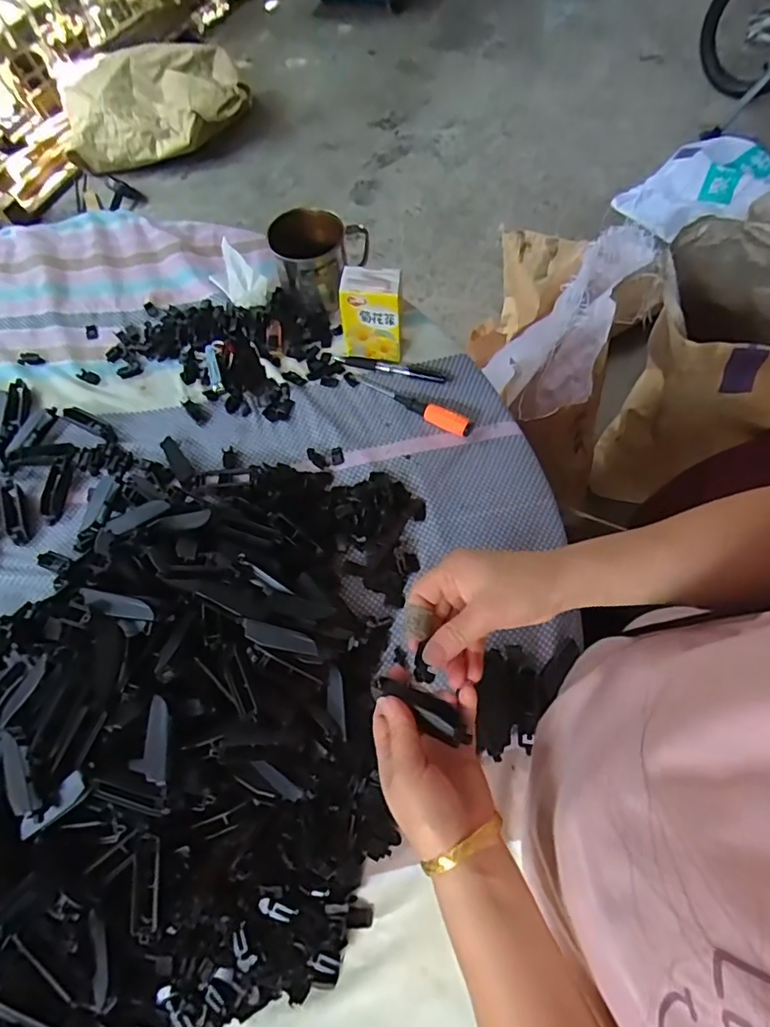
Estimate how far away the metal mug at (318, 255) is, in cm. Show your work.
Edges: (280, 214), (364, 265)
Real span across the line of sight ≈ 12.2 cm
Apparent span = √((364 - 280)² + (265 - 214)²) = 98 px
Focal length ≈ 560 px
Depth = focal length × real span / apparent span = 560 × 12.2 / 98 = 69.7 cm
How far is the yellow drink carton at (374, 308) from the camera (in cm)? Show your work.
Edges: (368, 268), (367, 358)
Real span across the line of sight ≈ 10.2 cm
Apparent span = √((368 - 367)² + (358 - 268)²) = 90 px
Depth = focal length × real span / apparent span = 560 × 10.2 / 90 = 63.5 cm
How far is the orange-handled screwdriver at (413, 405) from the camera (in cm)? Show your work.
Edges: (360, 382), (471, 425)
Real span across the line of sight ≈ 13.6 cm
Apparent span = √((471 - 360)² + (425 - 382)²) = 119 px
Depth = focal length × real span / apparent span = 560 × 13.6 / 119 = 64.0 cm
